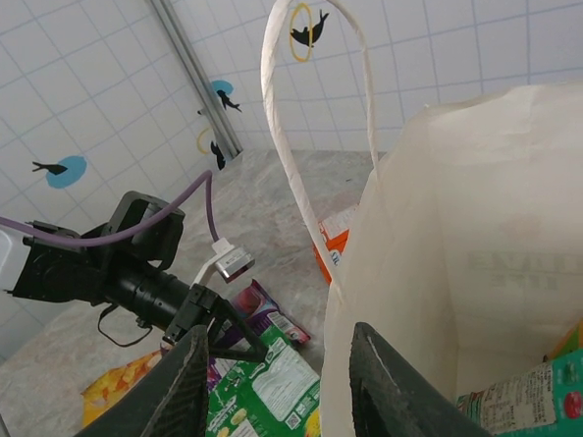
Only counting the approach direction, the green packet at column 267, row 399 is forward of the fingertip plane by 18.8 centimeters.
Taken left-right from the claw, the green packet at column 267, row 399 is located 1.0 centimeters to the left.
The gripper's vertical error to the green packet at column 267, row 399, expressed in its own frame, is 27.1 centimeters down.
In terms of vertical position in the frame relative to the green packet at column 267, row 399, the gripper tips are further up.
